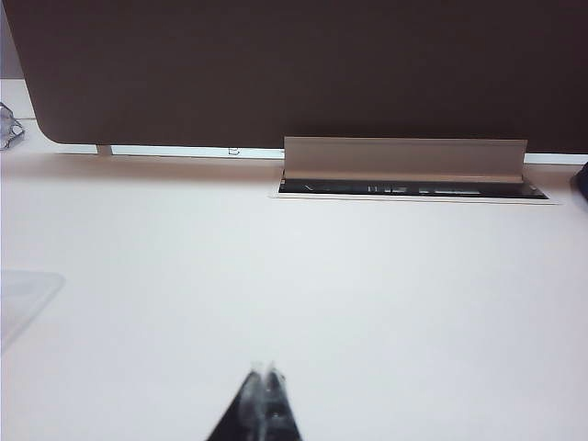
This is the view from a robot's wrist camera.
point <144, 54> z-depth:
62.7 centimetres
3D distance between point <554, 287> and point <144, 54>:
61.3 centimetres
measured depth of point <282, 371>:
31.3 centimetres
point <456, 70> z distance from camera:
61.6 centimetres
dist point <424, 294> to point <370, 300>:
5.5 centimetres
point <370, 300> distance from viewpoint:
39.0 centimetres
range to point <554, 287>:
41.5 centimetres
